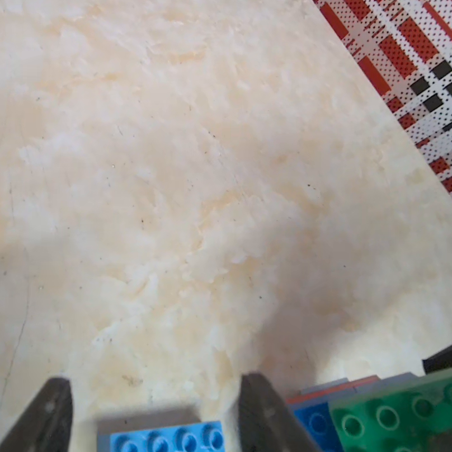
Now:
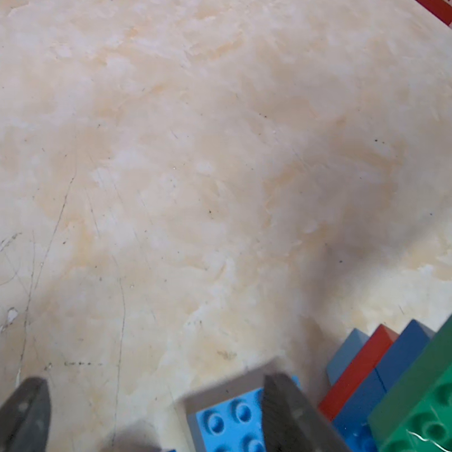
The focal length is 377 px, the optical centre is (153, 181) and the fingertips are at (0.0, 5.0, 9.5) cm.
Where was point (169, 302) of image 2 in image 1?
[79, 313]
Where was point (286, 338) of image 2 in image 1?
[197, 369]
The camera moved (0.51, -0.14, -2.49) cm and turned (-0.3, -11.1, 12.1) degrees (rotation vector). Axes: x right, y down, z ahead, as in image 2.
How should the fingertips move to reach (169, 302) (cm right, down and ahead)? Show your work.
Match in image 1: (79, 313)
Lens distortion: small, but non-square pixels can throw off triangulation
Depth: about 24.2 cm
Right of the camera: about 1.0 cm
Down from the camera: about 7.3 cm
Offset = (right, down, depth) - fingertips = (1.0, 7.3, 24.2) - (0.0, 5.0, 9.5) = (1.0, 2.3, 14.7) cm
Would the fingertips close on that exact spot? no
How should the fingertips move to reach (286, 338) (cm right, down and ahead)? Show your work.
Match in image 1: (197, 369)
Lens distortion: small, but non-square pixels can throw off triangulation
Depth: about 24.5 cm
Right of the camera: about 8.6 cm
Down from the camera: about 9.5 cm
Offset = (right, down, depth) - fingertips = (8.6, 9.5, 24.5) - (0.0, 5.0, 9.5) = (8.6, 4.5, 15.0) cm
Would the fingertips close on that exact spot? no
